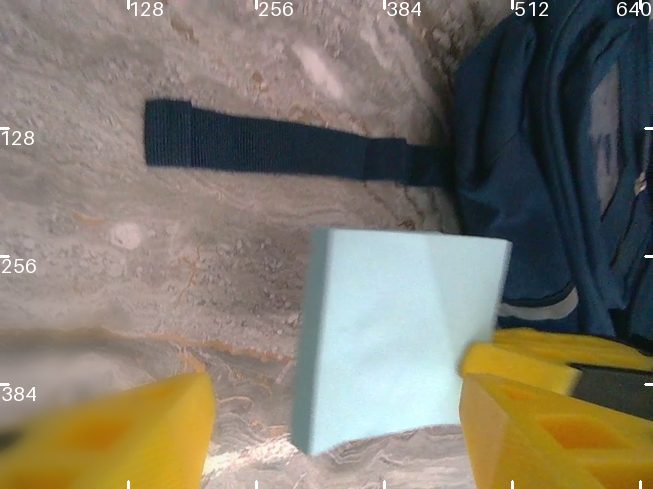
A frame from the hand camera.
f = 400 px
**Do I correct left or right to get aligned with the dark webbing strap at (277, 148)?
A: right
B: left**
B: left

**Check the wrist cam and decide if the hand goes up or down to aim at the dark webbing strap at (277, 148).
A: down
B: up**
B: up

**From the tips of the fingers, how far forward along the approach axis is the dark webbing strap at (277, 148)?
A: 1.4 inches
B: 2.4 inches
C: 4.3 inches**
C: 4.3 inches

